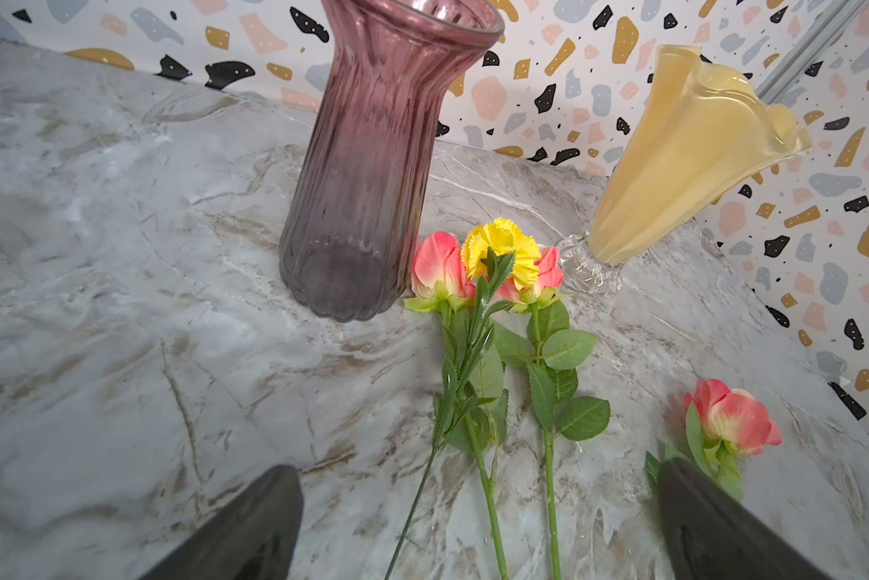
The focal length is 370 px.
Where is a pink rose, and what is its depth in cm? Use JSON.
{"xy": [736, 422], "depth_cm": 34.5}
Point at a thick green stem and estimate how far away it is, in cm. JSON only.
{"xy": [475, 440], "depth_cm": 26.3}
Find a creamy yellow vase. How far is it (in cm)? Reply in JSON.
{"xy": [707, 136], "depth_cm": 30.4}
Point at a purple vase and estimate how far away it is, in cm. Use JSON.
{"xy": [415, 25], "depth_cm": 15.4}
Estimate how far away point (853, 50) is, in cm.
59.1
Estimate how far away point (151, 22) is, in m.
0.37
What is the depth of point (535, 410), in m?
0.29
